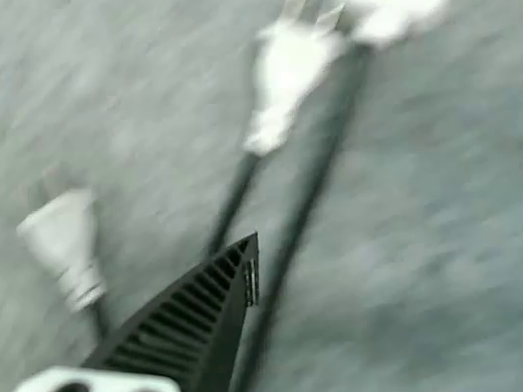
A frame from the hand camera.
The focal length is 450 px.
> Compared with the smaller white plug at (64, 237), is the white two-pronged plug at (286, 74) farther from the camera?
no
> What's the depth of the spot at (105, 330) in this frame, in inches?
about 6.6 in
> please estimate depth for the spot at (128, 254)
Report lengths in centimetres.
about 16.7 cm
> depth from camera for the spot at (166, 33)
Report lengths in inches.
about 6.5 in
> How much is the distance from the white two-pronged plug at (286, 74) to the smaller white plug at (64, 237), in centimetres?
about 10.1 cm
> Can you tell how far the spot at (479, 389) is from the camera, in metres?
about 0.127 m
